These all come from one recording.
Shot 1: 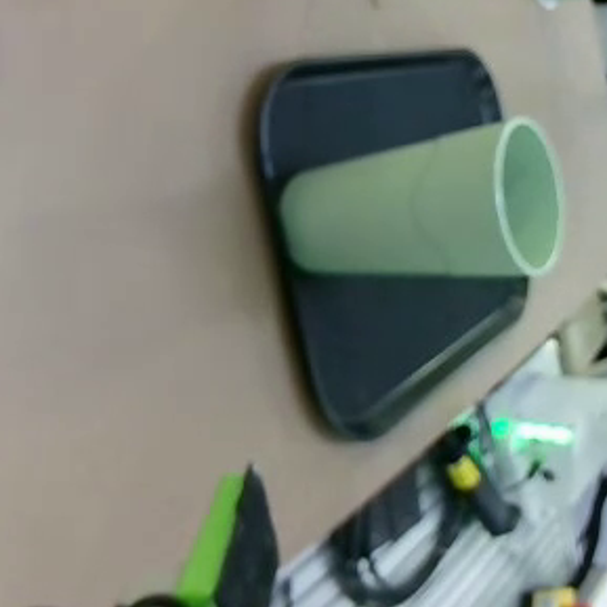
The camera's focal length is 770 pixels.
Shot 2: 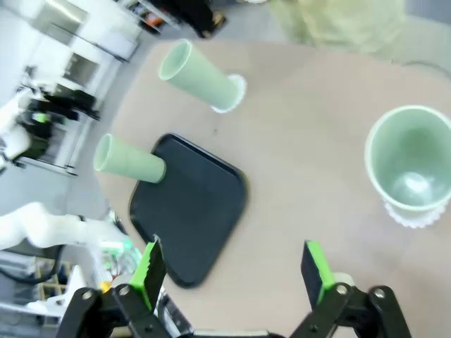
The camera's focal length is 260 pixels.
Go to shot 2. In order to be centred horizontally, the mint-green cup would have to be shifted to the right.
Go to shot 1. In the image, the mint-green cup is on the right.
